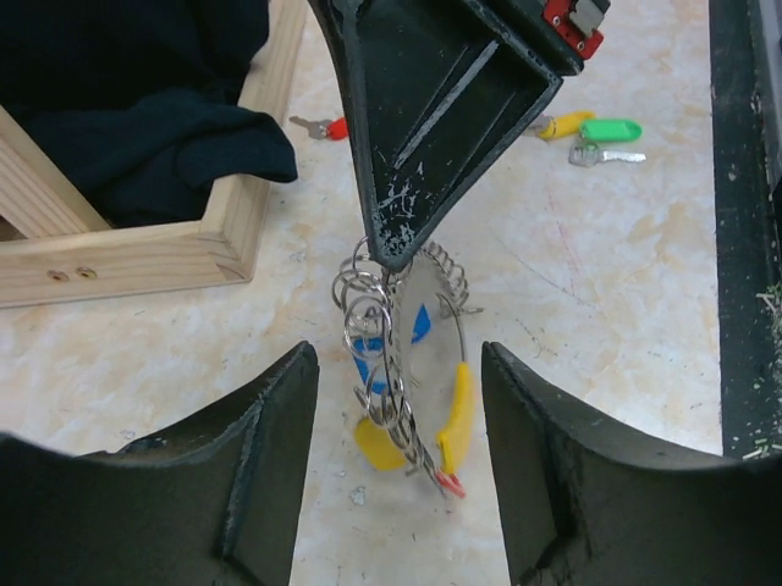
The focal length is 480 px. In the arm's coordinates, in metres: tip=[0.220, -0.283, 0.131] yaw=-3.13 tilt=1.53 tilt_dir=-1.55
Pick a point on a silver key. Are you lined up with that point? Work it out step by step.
Silver key: at (584, 153)
Spot straight below the gripper: (444, 464)
Gap right in the picture ≈ 0.118 m
Gap up in the picture ≈ 0.227 m
Picture right, in the arm's axes = (cos(yaw), sin(yaw)) = (cos(-3.13), sin(-3.13)) = (-1.000, -0.012)
Picture up, in the arm's axes = (-sin(yaw), cos(yaw)) = (0.012, -1.000)
Move = gap right · picture right + gap up · picture up = 0.118 · (-1.000, -0.012) + 0.227 · (0.012, -1.000) = (-0.115, -0.228) m
Goal = tip + move = (0.220, -0.283) + (-0.115, -0.228) = (0.105, -0.511) m
Distance to move = √((-0.115)² + (-0.228)²) = 0.255 m
Lined up (within 0.02 m)? 0.255 ≥ 0.02, so no
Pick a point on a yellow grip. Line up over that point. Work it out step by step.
Yellow grip: at (566, 125)
Spot straight below the gripper: (444, 464)
Gap right in the picture ≈ 0.111 m
Gap up in the picture ≈ 0.260 m
Picture right, in the arm's axes = (cos(yaw), sin(yaw)) = (cos(-3.13), sin(-3.13)) = (-1.000, -0.012)
Picture up, in the arm's axes = (-sin(yaw), cos(yaw)) = (0.012, -1.000)
Move = gap right · picture right + gap up · picture up = 0.111 · (-1.000, -0.012) + 0.260 · (0.012, -1.000) = (-0.108, -0.261) m
Goal = tip + move = (0.220, -0.283) + (-0.108, -0.261) = (0.112, -0.544) m
Distance to move = √((-0.108)² + (-0.261)²) = 0.282 m
Lined up before moving (within 0.02 m)? 0.282 ≥ 0.02, so no
